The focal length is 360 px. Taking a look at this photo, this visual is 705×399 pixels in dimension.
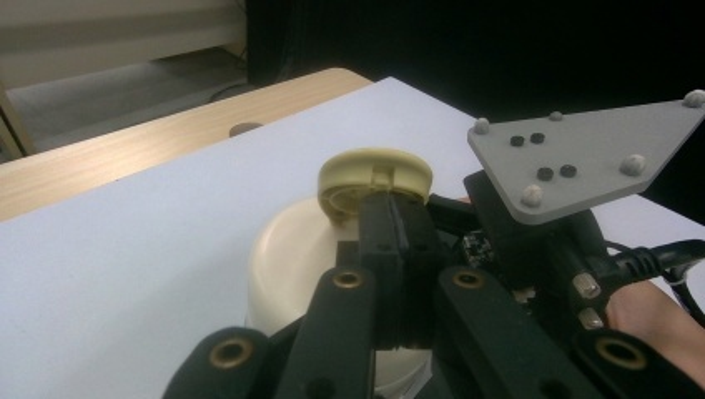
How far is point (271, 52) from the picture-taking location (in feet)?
4.55

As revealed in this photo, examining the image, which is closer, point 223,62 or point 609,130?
point 609,130

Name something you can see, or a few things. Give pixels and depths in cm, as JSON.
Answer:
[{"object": "pot", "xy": [283, 250], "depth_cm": 11.9}, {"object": "pale yellow round cap", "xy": [376, 177], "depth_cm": 9.8}]

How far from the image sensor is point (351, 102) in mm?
472

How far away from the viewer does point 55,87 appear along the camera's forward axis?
4.941ft

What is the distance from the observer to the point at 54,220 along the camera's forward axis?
258 millimetres

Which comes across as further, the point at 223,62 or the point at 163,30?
the point at 223,62

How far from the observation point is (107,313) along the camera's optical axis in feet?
0.71

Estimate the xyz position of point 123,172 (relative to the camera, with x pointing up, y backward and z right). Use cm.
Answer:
(2.6, -33.8, -21.6)

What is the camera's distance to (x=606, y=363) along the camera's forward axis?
0.05 m

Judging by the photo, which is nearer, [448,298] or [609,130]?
[448,298]

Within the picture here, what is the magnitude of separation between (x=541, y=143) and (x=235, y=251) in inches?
8.50

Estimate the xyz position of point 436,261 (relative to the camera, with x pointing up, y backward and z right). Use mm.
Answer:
(-13, -78, 18)

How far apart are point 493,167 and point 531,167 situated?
1.1 cm

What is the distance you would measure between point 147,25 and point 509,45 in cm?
128.7

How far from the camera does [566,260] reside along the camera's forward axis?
0.311 feet

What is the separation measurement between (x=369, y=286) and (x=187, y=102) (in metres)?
1.75

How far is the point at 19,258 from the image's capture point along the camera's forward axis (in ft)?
0.76
